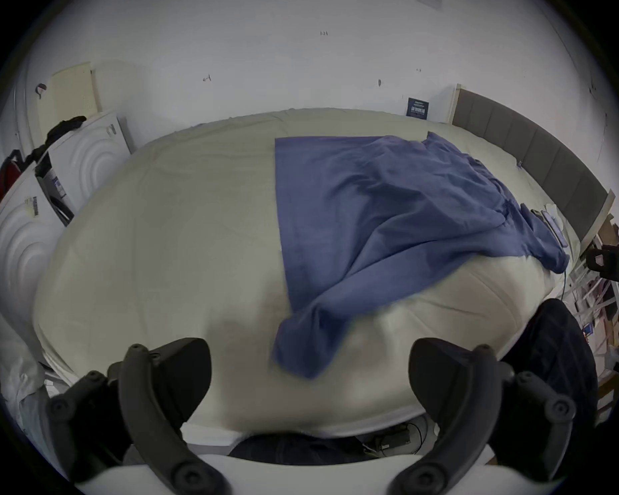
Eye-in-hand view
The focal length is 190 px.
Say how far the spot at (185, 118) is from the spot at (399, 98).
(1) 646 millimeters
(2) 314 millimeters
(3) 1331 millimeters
3
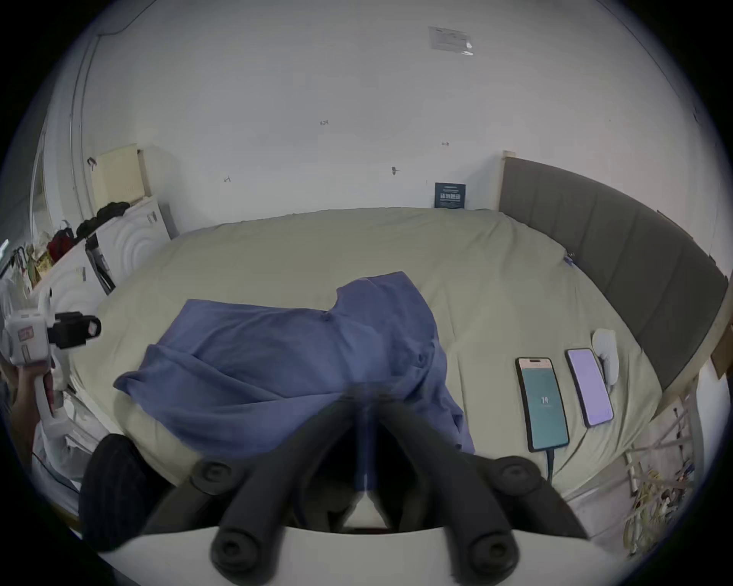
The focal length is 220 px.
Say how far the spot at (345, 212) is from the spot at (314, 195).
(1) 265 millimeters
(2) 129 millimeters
1
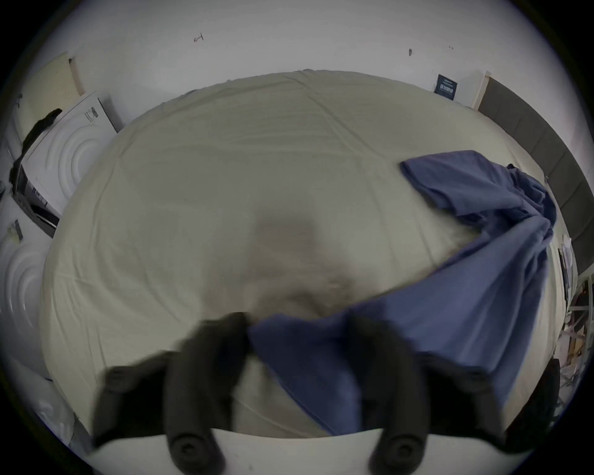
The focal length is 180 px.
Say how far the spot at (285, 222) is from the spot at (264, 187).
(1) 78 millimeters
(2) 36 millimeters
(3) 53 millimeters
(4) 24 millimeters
3
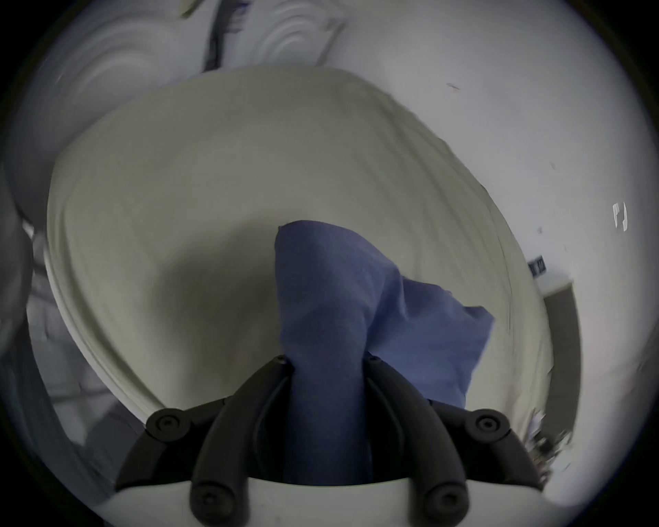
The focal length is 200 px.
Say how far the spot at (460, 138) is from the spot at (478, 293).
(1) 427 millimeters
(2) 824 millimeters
2
